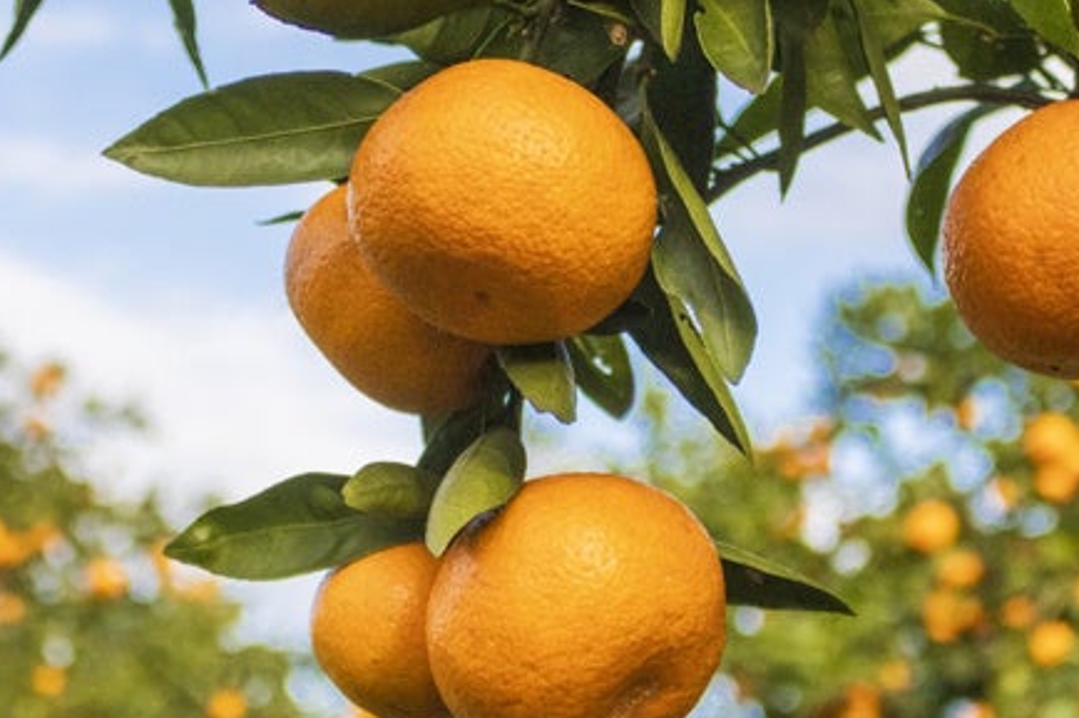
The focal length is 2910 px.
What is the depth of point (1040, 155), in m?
0.616
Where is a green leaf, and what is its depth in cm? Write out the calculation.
Pixel: (257, 130)
Opposite edges: (108, 157), (396, 98)
Size in pixels = sqrt((396 - 108)**2 + (157 - 98)**2) = 294 px
Actual size ~ 6.3 cm
Distance from the camera = focal length * actual size / size in pixels = 2910 * 6.3 / 294 = 62.4 cm
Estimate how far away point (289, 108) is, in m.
0.628
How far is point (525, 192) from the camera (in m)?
0.570
